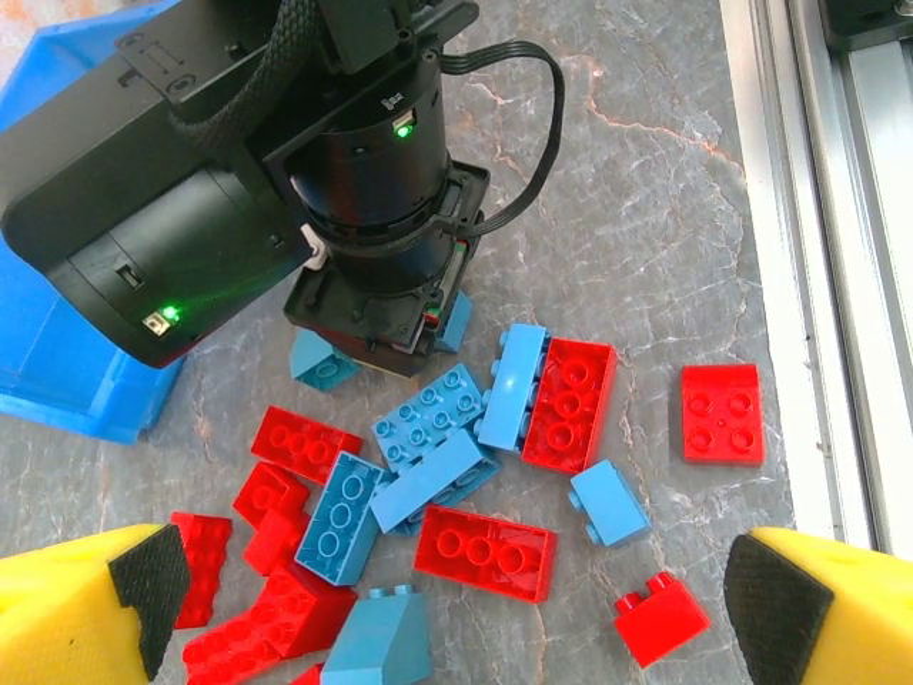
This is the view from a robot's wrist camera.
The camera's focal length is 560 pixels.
Would a 60 millimeters slot accommodate the red lego at [492, 555] widthwise?
Answer:
yes
How far back from the lens is the red lego at [492, 555]? I need it in millimetres.
Answer:
260
Need the red lego at [492, 555]'s length. I need it in millimetres.
Answer:
65
